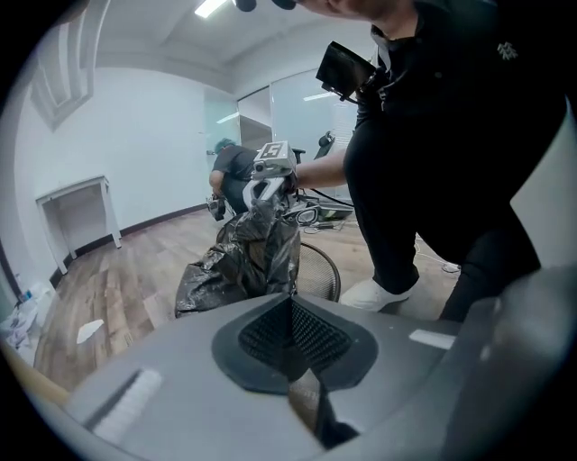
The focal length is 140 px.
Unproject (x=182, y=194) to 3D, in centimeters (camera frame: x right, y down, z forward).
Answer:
(-183.8, -57.6, 201.1)

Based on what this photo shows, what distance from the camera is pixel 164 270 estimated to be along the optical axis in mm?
612

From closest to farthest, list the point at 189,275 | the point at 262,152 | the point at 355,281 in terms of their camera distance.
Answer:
1. the point at 189,275
2. the point at 262,152
3. the point at 355,281

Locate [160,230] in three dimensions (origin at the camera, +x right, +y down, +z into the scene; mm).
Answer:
(-1600, 32, 1356)

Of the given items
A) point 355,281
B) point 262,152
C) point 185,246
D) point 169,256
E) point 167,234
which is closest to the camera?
point 262,152

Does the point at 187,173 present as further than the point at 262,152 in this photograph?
Yes

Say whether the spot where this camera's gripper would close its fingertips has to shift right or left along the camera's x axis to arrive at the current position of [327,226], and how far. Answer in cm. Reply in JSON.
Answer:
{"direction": "right", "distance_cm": 33.2}

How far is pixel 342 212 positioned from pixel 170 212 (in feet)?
8.38

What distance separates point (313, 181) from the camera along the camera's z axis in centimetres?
37.3

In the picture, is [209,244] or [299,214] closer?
[209,244]

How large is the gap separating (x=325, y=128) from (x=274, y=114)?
1092 millimetres

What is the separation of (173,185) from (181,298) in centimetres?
257.1

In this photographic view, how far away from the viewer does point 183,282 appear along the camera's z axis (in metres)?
0.17

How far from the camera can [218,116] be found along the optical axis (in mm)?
2249

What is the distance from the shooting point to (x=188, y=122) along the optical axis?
1.77m

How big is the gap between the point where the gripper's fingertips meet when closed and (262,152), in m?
0.32

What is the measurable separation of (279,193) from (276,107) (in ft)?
10.01

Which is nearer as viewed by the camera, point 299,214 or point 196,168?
point 299,214

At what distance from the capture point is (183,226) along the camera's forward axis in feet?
4.68

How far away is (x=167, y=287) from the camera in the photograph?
48.9 cm

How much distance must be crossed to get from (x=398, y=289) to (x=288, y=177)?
1.534 ft

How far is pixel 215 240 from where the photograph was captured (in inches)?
39.11

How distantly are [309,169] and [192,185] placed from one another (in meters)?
2.61

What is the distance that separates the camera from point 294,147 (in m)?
2.42

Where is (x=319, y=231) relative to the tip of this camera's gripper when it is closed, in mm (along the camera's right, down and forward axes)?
(243, -20, 925)

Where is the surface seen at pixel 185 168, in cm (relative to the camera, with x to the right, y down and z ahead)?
(-179.8, -104.1, 195.8)

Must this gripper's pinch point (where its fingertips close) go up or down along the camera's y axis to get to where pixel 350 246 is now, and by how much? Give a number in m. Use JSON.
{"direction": "down", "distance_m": 0.064}
